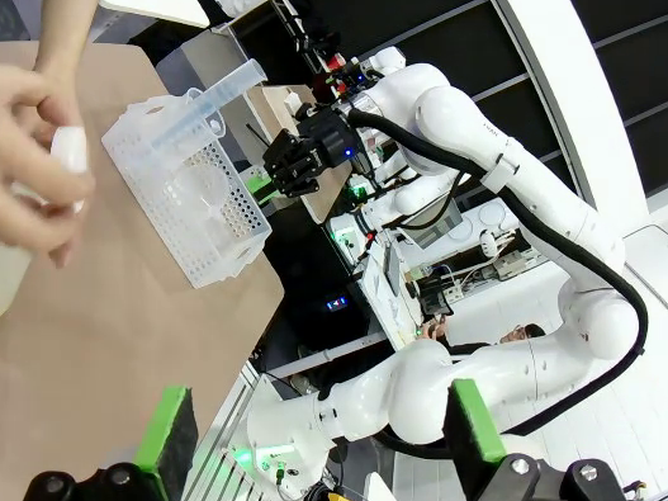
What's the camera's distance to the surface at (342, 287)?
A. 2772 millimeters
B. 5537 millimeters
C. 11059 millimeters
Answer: A
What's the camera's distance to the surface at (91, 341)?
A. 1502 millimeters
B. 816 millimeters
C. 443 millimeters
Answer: C
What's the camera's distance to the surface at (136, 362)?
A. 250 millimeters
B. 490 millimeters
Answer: B
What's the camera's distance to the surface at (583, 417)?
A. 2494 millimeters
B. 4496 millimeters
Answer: A
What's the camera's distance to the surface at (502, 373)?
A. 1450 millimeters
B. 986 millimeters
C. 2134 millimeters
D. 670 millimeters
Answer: D
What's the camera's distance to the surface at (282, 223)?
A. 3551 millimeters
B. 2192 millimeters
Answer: B
